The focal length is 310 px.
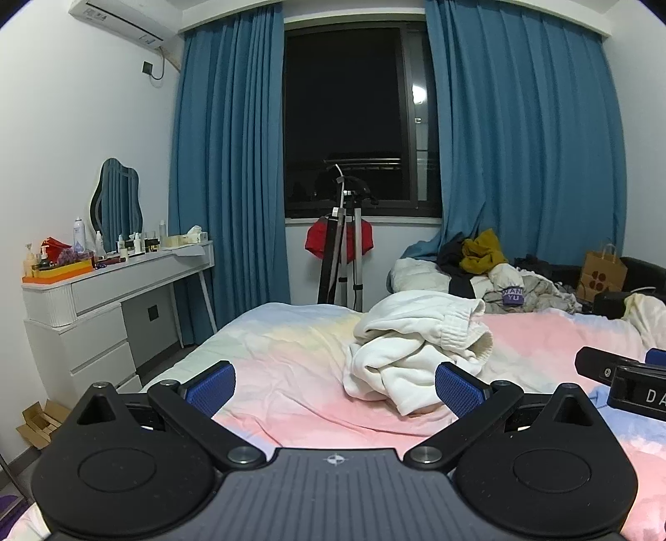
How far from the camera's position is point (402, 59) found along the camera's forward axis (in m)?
1.801

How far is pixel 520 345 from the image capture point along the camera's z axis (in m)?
0.656

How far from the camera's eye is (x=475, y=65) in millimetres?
1540

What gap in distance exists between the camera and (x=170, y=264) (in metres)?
1.574

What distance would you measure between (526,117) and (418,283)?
4.822ft

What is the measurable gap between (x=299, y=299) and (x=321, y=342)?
1505 mm

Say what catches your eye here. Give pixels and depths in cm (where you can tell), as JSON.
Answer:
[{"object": "brown paper bag", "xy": [602, 271], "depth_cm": 144.9}, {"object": "tripod", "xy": [344, 250]}, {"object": "crumpled white garment", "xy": [416, 350], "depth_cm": 49.4}, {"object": "white dressing table", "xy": [104, 287], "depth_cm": 109.0}]

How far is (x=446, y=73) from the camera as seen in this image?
1.546 m

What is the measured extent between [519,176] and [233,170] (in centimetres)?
192.8

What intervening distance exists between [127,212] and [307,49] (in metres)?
1.790

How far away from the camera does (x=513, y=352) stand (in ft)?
2.088

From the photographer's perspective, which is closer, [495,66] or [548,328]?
[548,328]

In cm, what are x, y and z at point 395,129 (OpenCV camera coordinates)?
(41.8, -116.6, 198.3)

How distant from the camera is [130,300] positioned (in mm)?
1717

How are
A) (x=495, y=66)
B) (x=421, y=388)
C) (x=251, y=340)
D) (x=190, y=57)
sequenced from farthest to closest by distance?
(x=190, y=57) > (x=495, y=66) > (x=251, y=340) > (x=421, y=388)

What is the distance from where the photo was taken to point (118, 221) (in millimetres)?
1546

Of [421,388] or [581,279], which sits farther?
[581,279]

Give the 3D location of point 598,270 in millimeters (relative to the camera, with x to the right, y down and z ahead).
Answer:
(1673, -145, 1470)
